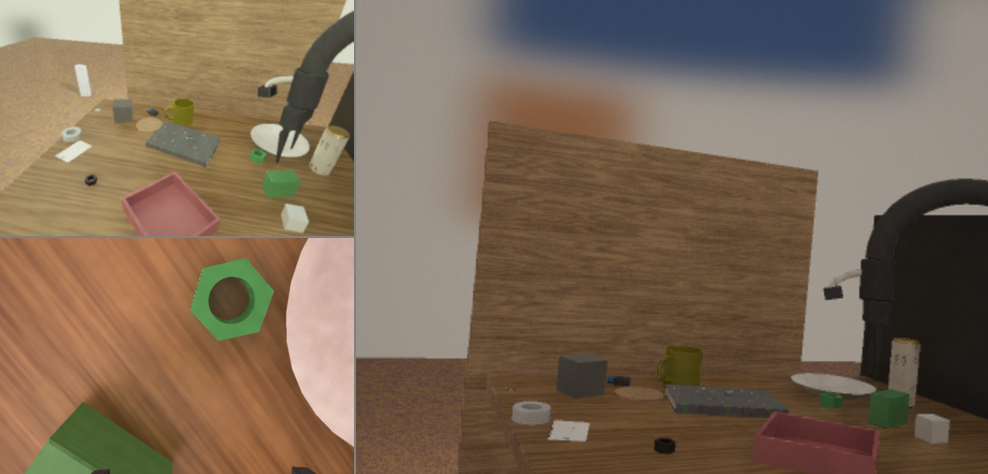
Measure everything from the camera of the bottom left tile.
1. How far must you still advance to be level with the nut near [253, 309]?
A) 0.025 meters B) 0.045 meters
B
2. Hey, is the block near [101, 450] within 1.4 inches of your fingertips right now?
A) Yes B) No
B
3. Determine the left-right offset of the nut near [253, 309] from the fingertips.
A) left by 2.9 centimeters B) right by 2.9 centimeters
B
